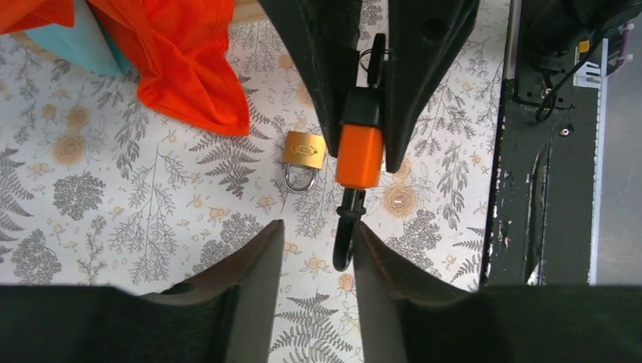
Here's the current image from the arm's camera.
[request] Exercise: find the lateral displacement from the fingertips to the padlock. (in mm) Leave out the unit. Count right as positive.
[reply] -20
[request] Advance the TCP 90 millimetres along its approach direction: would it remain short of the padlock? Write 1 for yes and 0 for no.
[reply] 1
